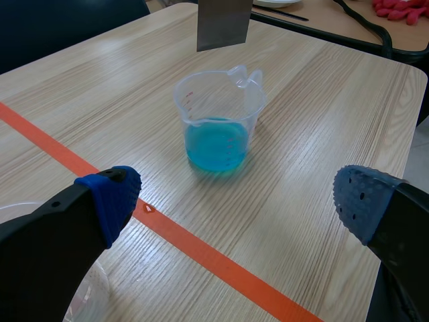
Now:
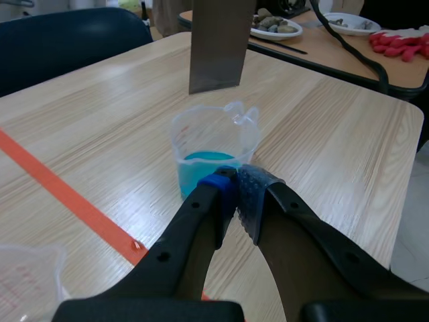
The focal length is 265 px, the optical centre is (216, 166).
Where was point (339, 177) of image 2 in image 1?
[343, 140]
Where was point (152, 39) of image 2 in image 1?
[149, 12]
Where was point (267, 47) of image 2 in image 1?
[267, 16]
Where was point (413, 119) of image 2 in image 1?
[416, 82]
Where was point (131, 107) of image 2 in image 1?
[132, 79]
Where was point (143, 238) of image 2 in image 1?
[154, 201]
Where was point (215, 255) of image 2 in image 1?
[223, 215]
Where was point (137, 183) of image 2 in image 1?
[145, 151]
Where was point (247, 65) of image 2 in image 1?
[249, 32]
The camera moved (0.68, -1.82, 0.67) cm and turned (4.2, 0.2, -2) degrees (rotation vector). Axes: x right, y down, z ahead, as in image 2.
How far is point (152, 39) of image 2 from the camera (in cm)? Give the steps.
In image 1: (149, 12)
Lens distortion: small
Corrected for the turn = (149, 12) rotated by (-4.2, -0.2, 2) degrees = (156, 35)
Shift in x = 156 - 152 = 4 px, too small to triangulate
Depth ≈ 66.3 cm
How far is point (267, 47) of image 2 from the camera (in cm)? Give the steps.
In image 1: (267, 16)
Lens distortion: small
Corrected for the turn = (267, 16) rotated by (-4.2, -0.2, 2) degrees = (269, 43)
Shift in y = 43 - 47 = -4 px, too small to triangulate
Depth ≈ 66.3 cm
